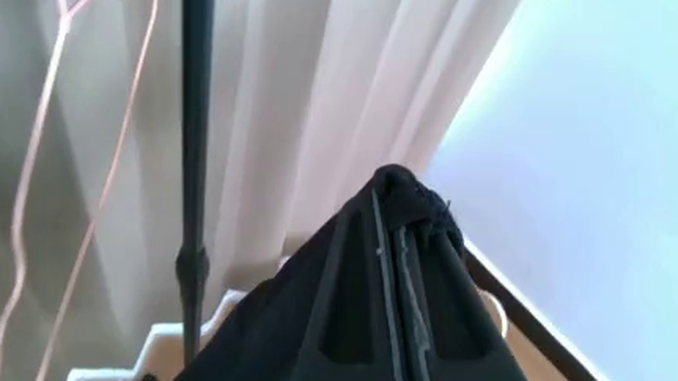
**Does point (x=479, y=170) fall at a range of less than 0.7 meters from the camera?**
no

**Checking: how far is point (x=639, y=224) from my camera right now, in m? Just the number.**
1.164

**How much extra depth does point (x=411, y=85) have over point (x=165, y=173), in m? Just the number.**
0.289

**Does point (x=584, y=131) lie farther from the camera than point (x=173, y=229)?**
yes

